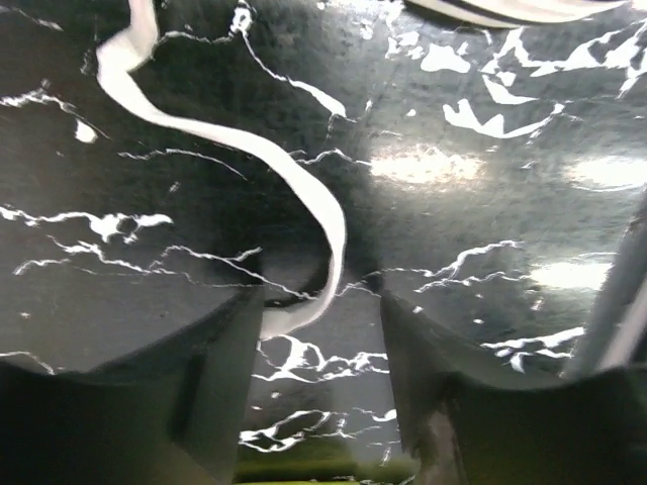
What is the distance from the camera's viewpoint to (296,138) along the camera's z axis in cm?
12.6

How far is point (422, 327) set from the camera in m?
0.103

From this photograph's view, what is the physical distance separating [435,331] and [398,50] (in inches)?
3.24

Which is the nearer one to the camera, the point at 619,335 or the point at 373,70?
the point at 373,70

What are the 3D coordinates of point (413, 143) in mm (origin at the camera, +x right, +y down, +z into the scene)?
(29, -34, 130)

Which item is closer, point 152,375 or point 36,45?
point 152,375

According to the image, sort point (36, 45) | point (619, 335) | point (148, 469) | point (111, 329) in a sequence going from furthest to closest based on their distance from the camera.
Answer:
point (619, 335) → point (111, 329) → point (36, 45) → point (148, 469)

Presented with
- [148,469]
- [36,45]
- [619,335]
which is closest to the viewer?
[148,469]

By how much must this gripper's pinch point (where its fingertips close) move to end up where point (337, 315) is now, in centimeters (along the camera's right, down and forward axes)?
(0.7, 0.9, 1.1)

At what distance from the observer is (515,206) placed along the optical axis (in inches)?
5.71

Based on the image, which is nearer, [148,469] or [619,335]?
[148,469]

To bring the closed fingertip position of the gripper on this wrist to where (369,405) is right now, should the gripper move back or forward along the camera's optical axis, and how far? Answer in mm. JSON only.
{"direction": "forward", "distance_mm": 38}

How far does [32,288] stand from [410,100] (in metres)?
0.147

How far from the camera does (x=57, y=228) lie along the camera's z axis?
131 mm

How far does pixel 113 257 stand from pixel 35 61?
0.207 ft

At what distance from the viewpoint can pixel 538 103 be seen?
12.8 cm

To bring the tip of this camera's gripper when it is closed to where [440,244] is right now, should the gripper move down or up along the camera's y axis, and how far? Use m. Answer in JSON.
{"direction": "up", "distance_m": 0.020}

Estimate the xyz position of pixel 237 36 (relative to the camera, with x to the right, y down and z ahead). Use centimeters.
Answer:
(-2.5, -5.9, 11.1)

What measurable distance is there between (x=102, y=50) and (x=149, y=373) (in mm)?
92

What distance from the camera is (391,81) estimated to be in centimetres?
12.0

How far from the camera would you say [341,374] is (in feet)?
0.576

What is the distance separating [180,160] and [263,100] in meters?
0.033

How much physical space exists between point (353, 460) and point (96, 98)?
7.81 inches

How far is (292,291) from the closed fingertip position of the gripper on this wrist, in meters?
0.011

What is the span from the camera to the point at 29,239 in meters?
0.132

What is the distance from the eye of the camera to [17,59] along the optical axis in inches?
4.24

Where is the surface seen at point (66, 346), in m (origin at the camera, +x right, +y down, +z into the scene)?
(-0.102, 0.039, 0.154)
